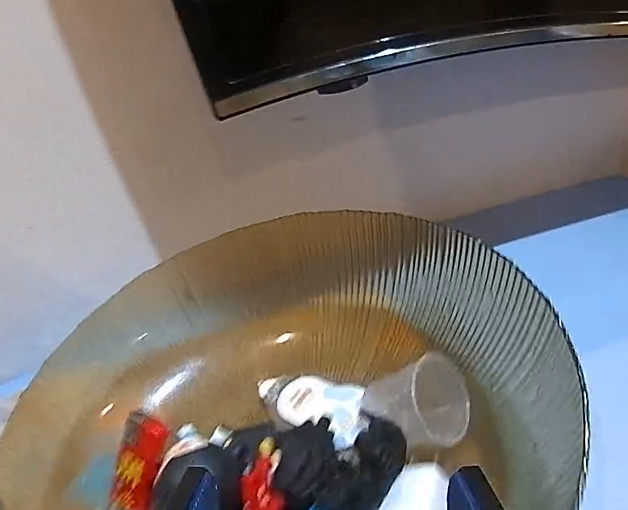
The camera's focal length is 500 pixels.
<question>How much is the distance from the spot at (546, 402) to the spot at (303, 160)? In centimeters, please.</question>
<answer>around 24.7 centimeters</answer>
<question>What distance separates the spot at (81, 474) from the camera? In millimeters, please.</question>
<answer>around 232 millimeters</answer>
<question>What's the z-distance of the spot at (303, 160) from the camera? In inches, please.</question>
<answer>around 14.2 inches</answer>
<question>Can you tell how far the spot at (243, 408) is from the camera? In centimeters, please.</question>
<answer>around 27.1 centimeters</answer>
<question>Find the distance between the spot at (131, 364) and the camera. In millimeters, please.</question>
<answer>around 280 millimeters</answer>
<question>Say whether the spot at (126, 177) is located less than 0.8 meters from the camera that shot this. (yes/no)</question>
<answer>yes</answer>
